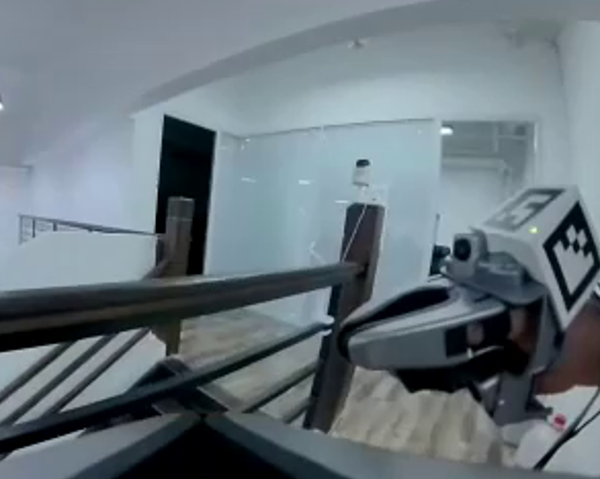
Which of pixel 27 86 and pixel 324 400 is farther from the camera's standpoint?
pixel 27 86

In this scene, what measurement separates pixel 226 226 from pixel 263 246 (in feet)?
2.09

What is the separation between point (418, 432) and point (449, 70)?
3148 millimetres

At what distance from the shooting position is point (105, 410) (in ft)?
1.36

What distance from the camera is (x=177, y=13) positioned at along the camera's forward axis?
77.32 inches

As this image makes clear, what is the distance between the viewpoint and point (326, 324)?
47.13 inches

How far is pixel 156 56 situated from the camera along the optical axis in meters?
2.10

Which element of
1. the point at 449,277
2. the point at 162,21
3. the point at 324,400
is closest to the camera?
the point at 449,277

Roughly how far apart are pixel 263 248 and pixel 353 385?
2.10m

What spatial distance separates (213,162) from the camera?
155.76 inches

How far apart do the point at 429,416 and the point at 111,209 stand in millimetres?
3668

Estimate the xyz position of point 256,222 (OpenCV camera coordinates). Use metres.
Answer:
(-0.548, -0.231, 4.055)

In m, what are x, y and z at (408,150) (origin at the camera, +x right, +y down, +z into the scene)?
(1.130, -0.899, 3.267)

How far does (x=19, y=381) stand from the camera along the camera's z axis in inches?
47.53

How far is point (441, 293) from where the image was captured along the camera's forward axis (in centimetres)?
25.1

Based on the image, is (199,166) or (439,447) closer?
(439,447)

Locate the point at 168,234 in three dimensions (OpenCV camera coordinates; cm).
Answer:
(-97.7, -4.9, 219.5)

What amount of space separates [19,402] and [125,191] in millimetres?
2372

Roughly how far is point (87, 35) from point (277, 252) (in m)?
3.57

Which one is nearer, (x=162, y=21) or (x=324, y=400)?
(x=324, y=400)

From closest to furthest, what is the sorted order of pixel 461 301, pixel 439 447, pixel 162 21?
pixel 461 301 → pixel 439 447 → pixel 162 21

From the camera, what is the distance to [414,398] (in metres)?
2.35

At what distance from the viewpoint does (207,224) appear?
3996 millimetres
